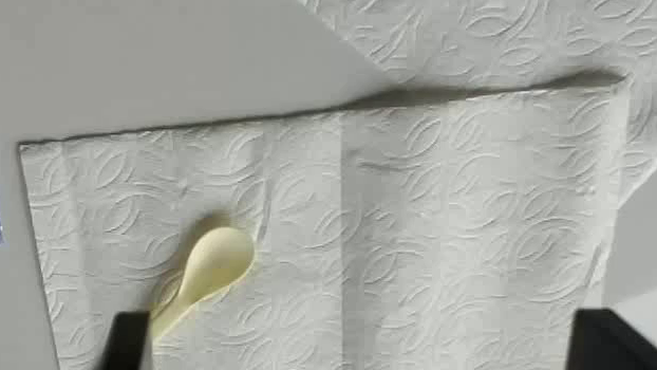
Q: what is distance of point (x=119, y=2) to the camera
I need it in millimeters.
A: Roughly 398 mm.
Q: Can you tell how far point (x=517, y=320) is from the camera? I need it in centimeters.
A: Point (x=517, y=320) sits about 53.0 cm away.
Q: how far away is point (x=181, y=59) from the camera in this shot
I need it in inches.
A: I'd estimate 16.4 in.
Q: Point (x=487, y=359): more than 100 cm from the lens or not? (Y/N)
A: N
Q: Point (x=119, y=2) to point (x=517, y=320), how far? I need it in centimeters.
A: Somewhere around 32.4 cm.
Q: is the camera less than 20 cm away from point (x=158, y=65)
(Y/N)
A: N
